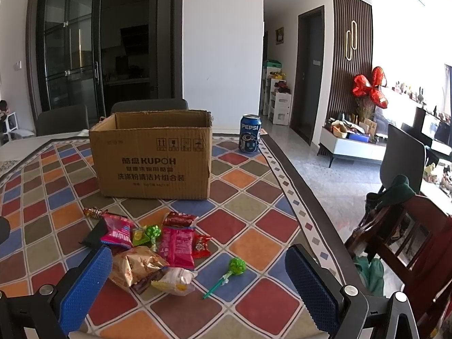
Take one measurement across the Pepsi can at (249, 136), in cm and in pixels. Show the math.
Actual span ≈ 11.6 cm
Opposite edges: (248, 153), (251, 114)
Span in the image = √((251 − 248)² + (153 − 114)²) = 39 px
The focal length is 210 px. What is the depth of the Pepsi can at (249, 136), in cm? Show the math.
Depth = focal length × actual span ÷ span in the image = 210 × 11.6 ÷ 39 = 62.5 cm
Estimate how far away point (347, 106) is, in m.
2.053
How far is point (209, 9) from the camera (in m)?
1.127
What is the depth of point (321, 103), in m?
2.254
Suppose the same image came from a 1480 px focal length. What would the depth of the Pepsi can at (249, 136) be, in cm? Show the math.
Depth = focal length × actual span ÷ span in the image = 1480 × 11.6 ÷ 39 = 440.2 cm
